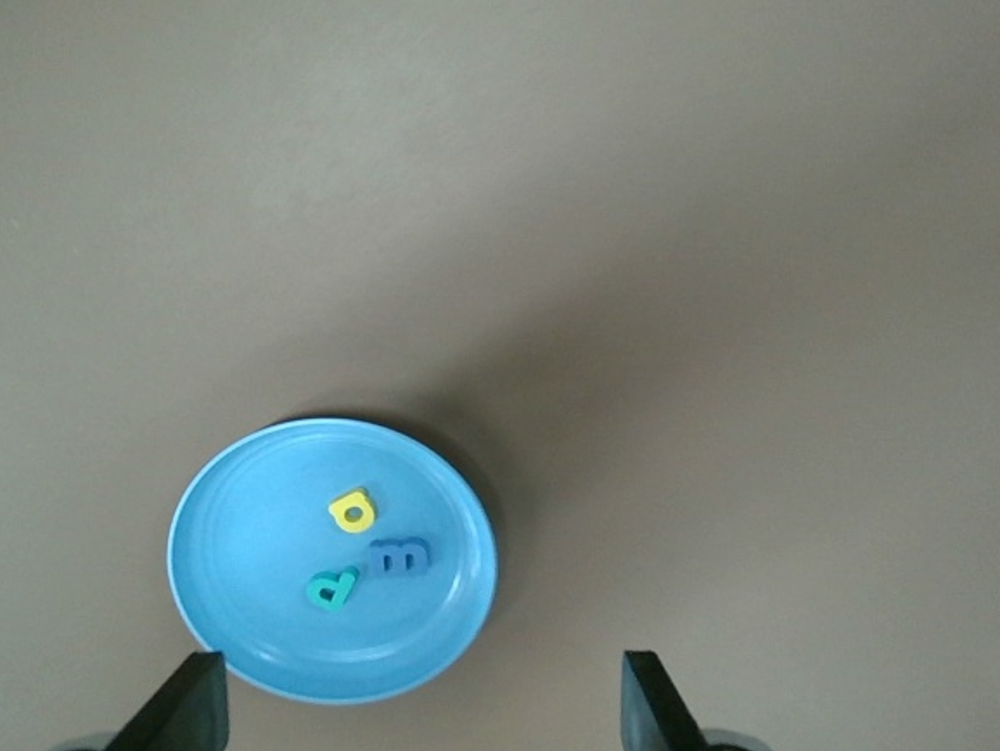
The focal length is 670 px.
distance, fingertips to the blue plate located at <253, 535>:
28.2 centimeters
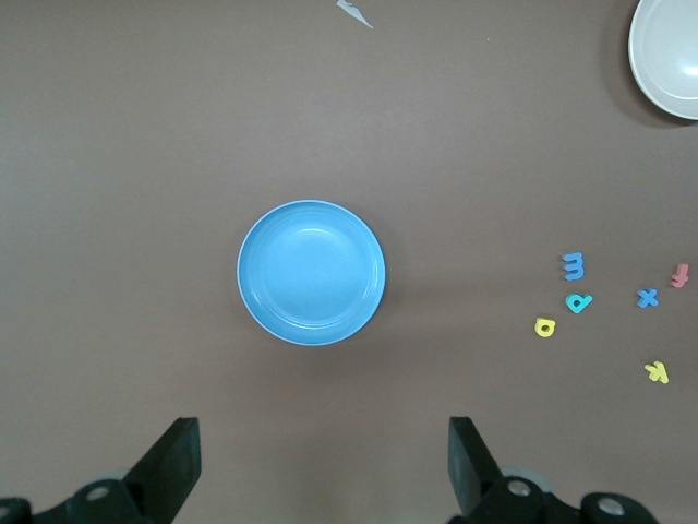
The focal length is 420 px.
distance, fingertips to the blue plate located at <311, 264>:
42.3 centimeters
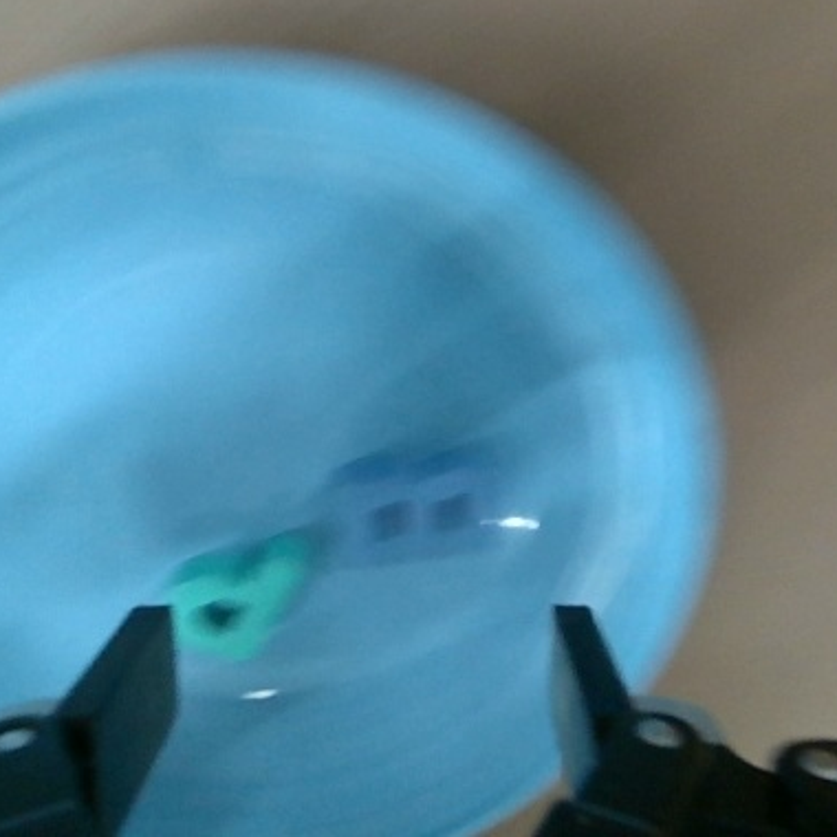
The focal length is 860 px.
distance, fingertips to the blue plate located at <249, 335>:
6.5 centimeters
